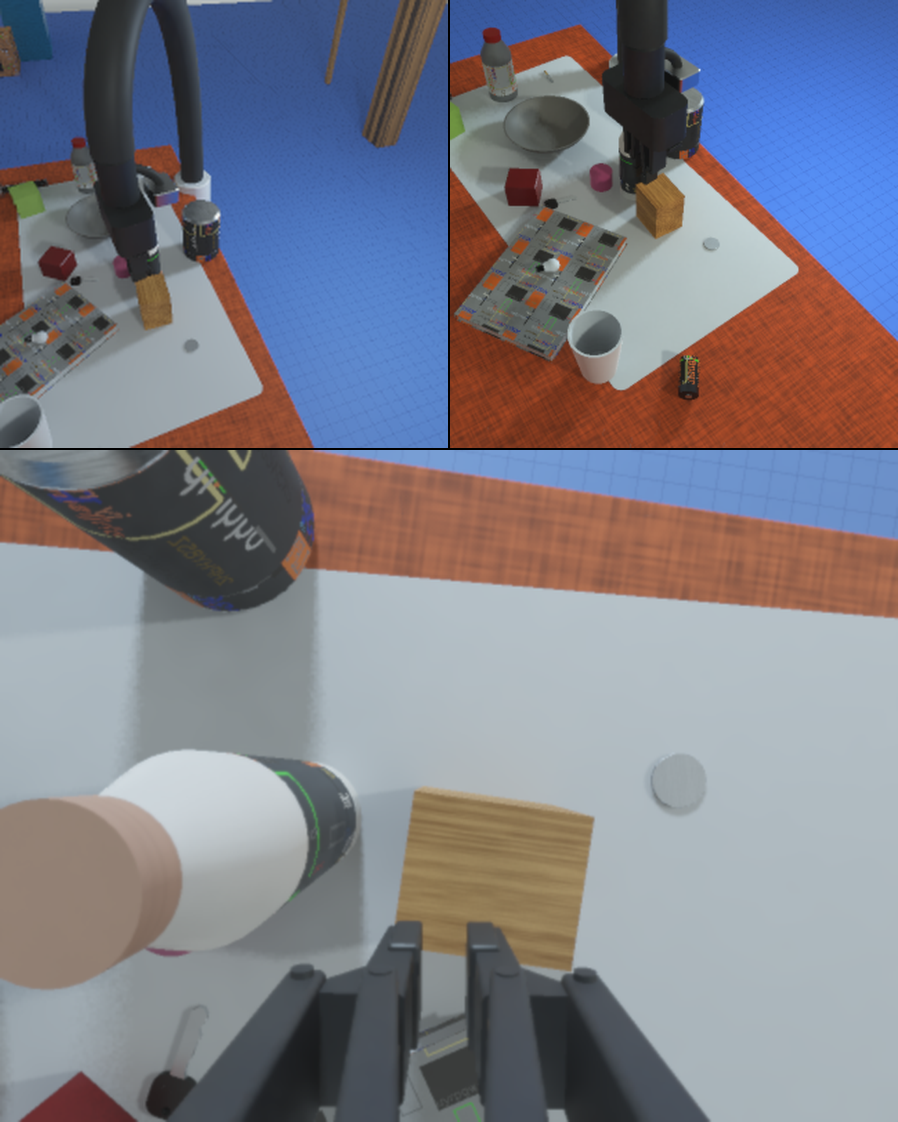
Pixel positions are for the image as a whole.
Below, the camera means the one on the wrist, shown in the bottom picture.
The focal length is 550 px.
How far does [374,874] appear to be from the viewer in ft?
0.796

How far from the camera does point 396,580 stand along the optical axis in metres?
0.240

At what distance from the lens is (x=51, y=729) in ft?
0.790

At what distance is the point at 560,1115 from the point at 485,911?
0.137m

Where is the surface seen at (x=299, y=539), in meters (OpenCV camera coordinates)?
(-0.060, -0.099, 0.219)

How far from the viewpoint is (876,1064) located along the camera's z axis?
0.805ft

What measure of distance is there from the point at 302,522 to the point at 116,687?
0.110 m

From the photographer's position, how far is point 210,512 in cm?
16.3

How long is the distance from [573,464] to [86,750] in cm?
85.6

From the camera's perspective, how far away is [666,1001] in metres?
0.244

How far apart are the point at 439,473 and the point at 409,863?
0.176 metres

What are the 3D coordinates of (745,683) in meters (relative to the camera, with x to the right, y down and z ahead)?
(0.131, -0.045, 0.242)

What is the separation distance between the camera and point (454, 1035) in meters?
0.228

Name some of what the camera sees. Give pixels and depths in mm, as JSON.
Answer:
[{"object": "key", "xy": [178, 1079], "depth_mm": 241}, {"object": "bottle", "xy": [130, 869], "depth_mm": 85}, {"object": "block", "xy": [495, 871], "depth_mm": 172}, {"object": "coin", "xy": [677, 780], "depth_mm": 240}, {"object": "can", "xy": [183, 515], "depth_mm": 157}]

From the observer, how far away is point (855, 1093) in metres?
0.246
